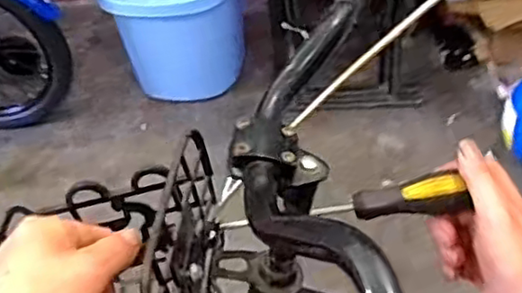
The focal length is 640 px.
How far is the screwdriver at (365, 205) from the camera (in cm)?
49.5
